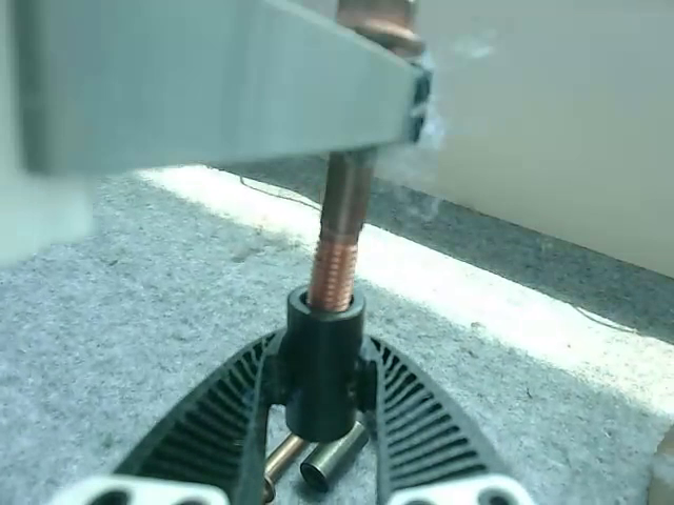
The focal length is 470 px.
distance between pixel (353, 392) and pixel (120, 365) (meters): 0.215
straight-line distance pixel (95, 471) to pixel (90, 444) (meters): 0.017
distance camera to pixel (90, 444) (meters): 0.236
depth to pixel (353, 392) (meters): 0.115
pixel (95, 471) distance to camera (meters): 0.225
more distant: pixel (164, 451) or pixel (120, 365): pixel (120, 365)
